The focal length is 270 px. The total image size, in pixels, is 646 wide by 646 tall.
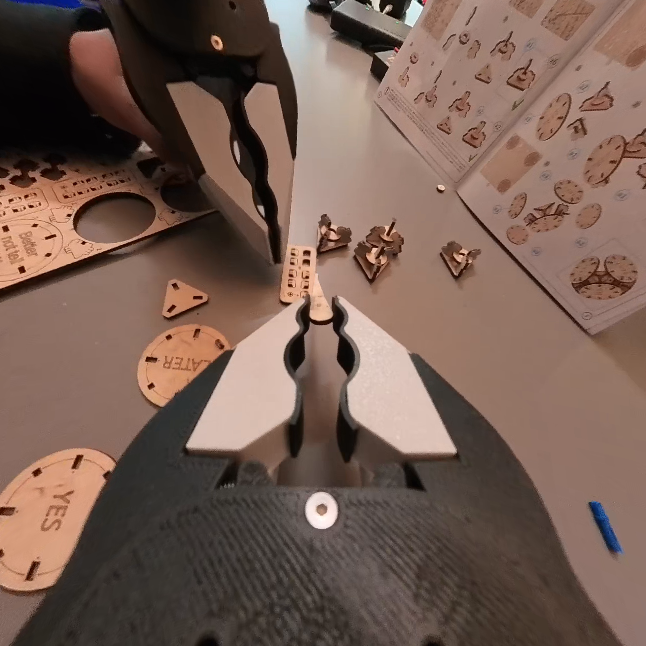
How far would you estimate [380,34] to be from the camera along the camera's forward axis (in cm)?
39.9

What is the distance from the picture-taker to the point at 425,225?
0.847 ft

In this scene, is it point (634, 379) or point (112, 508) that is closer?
point (112, 508)

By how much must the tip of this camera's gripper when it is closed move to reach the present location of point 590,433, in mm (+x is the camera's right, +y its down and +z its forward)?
(183, 90, 33)

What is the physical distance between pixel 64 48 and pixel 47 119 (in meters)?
0.062

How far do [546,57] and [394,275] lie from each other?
0.692 ft

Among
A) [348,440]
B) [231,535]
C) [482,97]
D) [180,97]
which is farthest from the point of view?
[482,97]

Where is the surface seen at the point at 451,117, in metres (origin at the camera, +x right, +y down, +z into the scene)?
(0.133, -0.213, 0.281)

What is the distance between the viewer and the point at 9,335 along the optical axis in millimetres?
155

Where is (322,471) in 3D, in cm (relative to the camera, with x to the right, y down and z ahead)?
(0.0, 8.2, 14.9)

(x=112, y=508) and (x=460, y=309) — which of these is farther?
(x=460, y=309)

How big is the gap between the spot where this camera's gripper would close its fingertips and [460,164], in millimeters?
242

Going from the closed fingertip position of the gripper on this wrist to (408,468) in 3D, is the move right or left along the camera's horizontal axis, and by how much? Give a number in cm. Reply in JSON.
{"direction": "right", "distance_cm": 2.0}

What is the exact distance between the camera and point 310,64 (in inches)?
14.61

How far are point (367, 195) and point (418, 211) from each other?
5.2 cm

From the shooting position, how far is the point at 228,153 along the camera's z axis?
0.149 m

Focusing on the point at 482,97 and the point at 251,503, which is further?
the point at 482,97

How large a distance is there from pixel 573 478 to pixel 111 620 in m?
0.235

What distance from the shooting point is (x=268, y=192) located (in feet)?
0.549

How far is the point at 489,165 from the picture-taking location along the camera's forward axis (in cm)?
25.9

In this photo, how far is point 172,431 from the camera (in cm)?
6.8

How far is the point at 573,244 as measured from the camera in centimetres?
22.1

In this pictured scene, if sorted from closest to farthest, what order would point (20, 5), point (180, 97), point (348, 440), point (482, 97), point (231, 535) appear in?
point (231, 535) → point (348, 440) → point (180, 97) → point (20, 5) → point (482, 97)

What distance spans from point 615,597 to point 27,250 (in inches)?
15.72

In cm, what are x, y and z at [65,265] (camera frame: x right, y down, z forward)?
(-16.7, -3.7, 17.6)

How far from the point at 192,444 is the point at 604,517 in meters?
0.231

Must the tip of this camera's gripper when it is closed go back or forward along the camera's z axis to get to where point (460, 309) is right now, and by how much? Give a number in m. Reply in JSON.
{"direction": "forward", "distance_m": 0.065}
